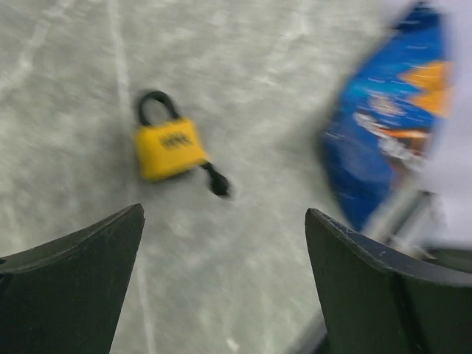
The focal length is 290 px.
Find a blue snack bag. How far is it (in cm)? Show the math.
Pixel: (392, 105)
Opposite edges: (349, 80), (428, 147)
Apparent span = sqrt((428 - 349)**2 + (147 - 80)**2) = 104 px
Real span ~ 13.3 cm
Distance from the camera = focal length * real span / apparent span = 290 * 13.3 / 104 = 37.1 cm
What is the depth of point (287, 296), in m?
0.325
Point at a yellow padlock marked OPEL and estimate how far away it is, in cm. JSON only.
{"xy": [169, 150], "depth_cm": 20.7}
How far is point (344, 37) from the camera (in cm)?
37.0
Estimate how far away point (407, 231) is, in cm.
49.8
